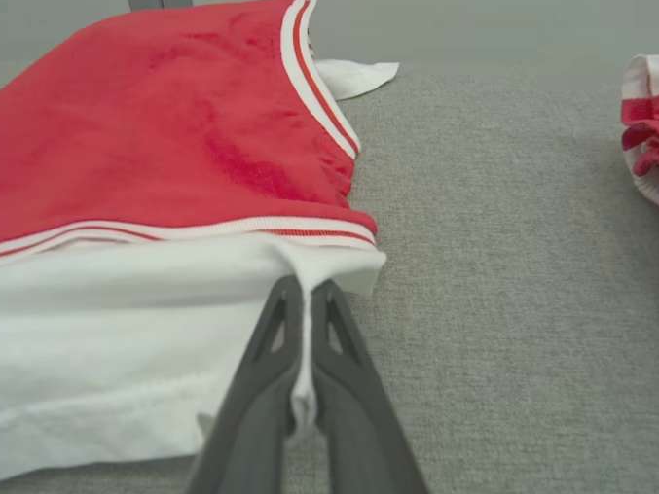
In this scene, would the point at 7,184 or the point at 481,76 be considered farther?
the point at 481,76

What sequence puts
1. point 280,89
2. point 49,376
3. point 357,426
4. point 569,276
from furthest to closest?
point 280,89, point 569,276, point 49,376, point 357,426

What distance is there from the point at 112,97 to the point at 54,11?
0.454 metres

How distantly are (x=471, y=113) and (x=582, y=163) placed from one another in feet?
0.200

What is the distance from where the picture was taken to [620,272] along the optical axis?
189 millimetres

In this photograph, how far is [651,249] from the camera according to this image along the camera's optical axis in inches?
7.83

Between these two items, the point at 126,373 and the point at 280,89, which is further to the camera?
the point at 280,89

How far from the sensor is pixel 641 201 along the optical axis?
218 mm

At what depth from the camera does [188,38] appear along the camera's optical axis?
240mm

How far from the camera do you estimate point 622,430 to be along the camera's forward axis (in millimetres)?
148

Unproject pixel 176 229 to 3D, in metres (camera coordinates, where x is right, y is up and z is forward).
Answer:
(-0.051, 0.006, 0.159)

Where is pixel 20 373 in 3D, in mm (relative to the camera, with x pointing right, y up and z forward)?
(-76, -31, 111)

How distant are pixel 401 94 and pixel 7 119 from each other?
0.649ft

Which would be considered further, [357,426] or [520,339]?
[520,339]

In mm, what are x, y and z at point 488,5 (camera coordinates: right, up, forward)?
(179, 273, 560)

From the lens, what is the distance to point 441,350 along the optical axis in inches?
6.30

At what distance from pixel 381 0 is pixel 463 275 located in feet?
1.540

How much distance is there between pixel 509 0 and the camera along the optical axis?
0.557m

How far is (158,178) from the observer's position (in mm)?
186

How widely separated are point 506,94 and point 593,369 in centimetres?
17.7

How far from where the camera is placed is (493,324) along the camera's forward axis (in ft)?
0.553

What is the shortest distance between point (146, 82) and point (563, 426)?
214 mm

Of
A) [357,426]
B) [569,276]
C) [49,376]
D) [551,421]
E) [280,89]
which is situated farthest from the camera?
[280,89]
